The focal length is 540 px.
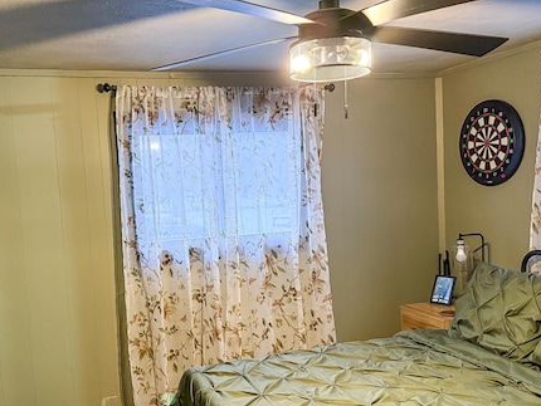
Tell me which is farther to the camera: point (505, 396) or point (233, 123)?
point (233, 123)

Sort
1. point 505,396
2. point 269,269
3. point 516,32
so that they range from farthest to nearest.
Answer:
point 269,269 → point 516,32 → point 505,396

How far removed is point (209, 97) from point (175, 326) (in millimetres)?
1563

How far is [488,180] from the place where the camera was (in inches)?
154

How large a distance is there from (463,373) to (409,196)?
1.99 metres

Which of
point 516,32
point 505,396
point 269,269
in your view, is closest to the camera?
point 505,396

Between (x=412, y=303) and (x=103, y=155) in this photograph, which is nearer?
(x=103, y=155)

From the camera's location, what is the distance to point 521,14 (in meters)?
2.85

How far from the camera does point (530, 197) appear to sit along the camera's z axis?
11.9 feet

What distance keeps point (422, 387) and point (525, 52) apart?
2.30 m

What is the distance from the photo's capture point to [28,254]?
11.0 feet

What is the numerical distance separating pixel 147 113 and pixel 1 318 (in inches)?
63.4

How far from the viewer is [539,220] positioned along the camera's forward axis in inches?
133

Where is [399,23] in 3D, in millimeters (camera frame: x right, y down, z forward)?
(651, -912, 2850)

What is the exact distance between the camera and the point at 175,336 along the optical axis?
11.8 ft

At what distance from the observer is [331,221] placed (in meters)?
4.12

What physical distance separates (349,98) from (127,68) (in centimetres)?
166

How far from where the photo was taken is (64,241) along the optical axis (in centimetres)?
344

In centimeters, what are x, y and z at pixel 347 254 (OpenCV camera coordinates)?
(59, 40, 417)

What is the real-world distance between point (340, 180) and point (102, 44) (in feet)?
6.64

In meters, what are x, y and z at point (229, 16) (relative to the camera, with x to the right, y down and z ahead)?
(-0.19, -0.86, 2.53)

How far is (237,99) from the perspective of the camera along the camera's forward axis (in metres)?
3.74
